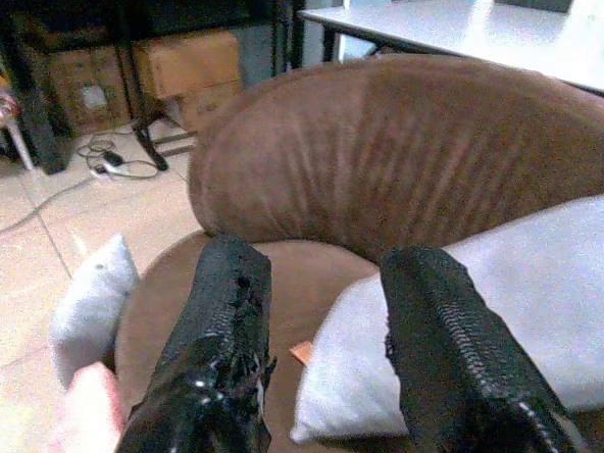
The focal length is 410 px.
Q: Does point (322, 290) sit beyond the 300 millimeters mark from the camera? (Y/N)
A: Y
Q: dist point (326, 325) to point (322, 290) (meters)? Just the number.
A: 0.185
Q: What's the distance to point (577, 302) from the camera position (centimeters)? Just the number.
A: 34.3
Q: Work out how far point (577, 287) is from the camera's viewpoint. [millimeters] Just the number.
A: 351
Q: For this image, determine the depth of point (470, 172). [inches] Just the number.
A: 25.8
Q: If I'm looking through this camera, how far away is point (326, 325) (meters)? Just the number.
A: 0.546
